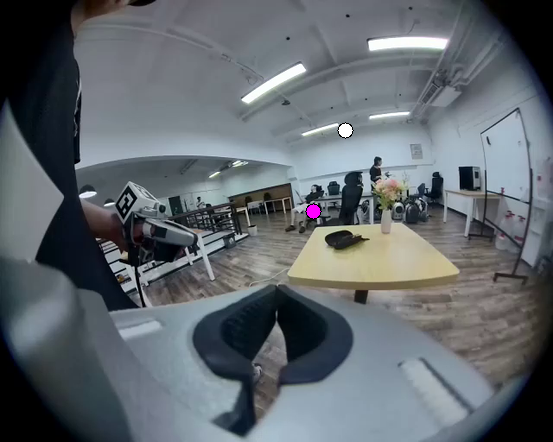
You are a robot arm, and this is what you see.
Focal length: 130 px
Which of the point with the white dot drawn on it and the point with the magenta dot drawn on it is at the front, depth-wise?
The point with the magenta dot drawn on it

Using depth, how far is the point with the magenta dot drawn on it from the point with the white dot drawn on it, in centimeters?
383 centimeters

